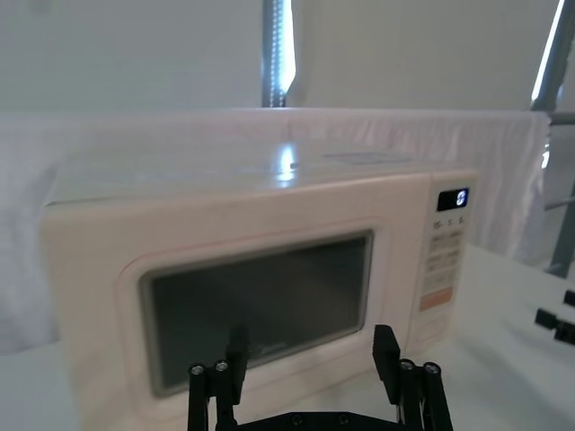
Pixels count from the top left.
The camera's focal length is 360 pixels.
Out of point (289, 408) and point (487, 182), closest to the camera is point (289, 408).
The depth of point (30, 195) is 47.7 cm.
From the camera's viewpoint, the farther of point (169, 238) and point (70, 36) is point (70, 36).
